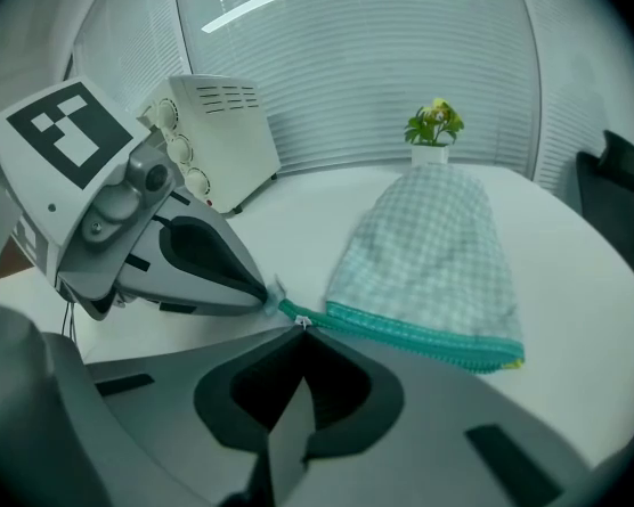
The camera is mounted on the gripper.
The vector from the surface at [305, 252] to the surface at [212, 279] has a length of 10.5 centimetres.
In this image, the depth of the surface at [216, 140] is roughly 22.6 centimetres.
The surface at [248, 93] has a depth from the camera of 26.6 centimetres.
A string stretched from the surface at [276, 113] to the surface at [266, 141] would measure 11.5 centimetres.
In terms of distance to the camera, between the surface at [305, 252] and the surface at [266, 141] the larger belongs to the surface at [266, 141].
